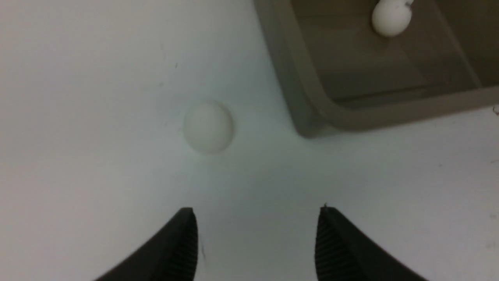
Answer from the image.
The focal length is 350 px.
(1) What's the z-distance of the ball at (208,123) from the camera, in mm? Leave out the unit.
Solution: 313
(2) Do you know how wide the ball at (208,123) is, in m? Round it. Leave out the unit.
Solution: 0.04
